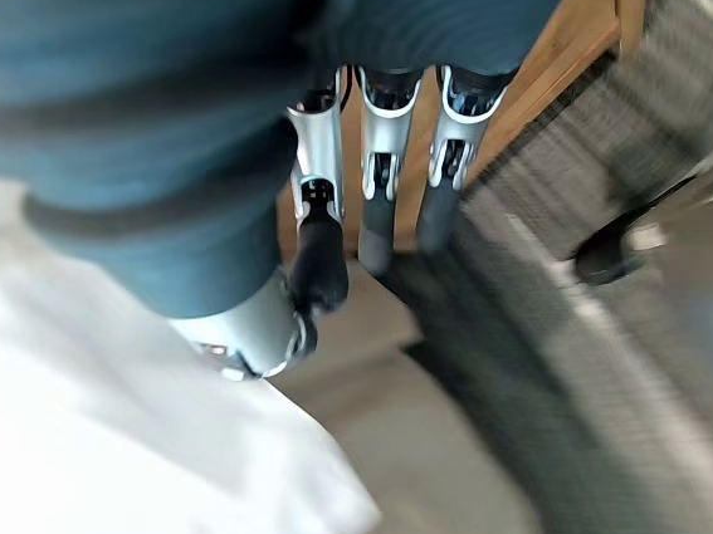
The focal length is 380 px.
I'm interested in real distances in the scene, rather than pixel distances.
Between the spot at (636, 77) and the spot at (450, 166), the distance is 61.8 centimetres.
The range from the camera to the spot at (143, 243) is 5.2 centimetres.
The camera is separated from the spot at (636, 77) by 56.0 centimetres.
